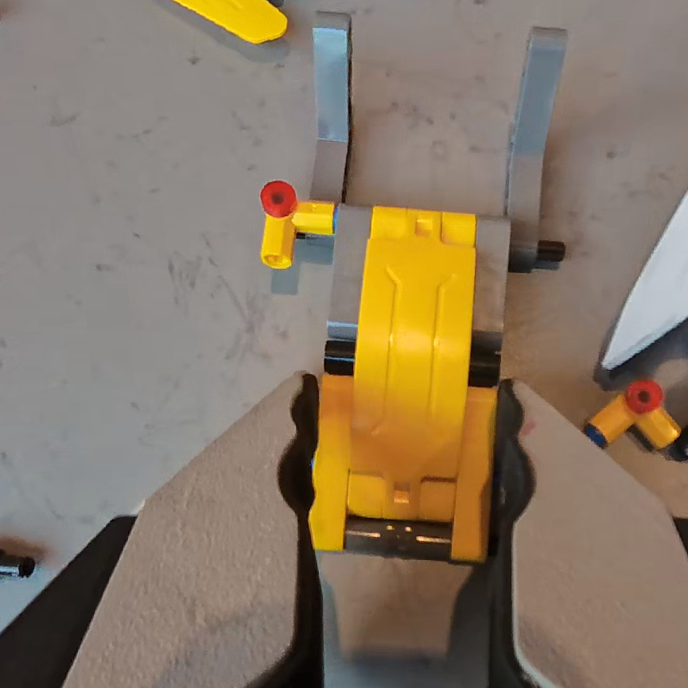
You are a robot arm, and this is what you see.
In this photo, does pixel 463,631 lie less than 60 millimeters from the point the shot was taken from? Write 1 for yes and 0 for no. 0
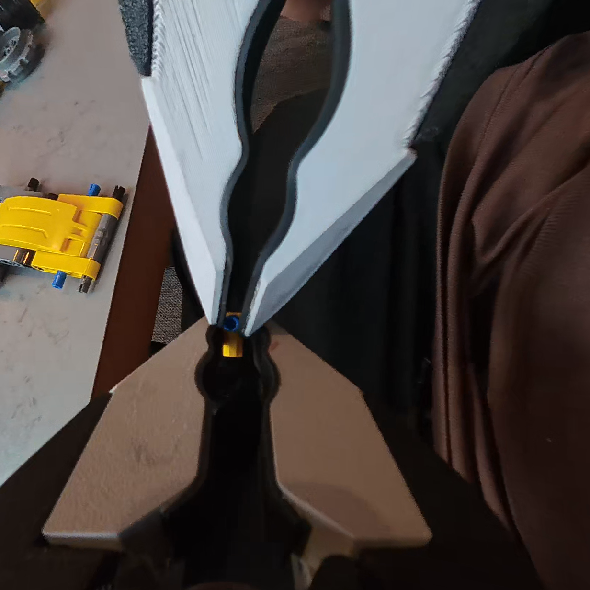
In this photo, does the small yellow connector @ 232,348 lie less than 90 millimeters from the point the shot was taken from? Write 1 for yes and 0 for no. 0
